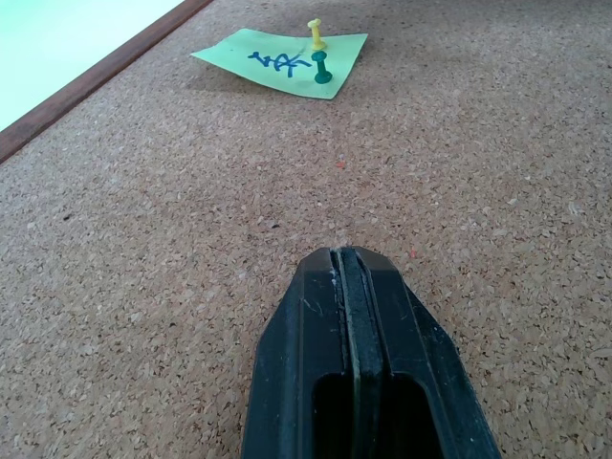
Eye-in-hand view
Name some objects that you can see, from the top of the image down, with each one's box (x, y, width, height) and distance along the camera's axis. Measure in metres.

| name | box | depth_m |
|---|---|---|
| yellow push pin | [308, 18, 18, 33] | 0.188 |
| green sticky note | [192, 29, 175, 70] | 0.184 |
| green push pin | [312, 51, 20, 33] | 0.172 |

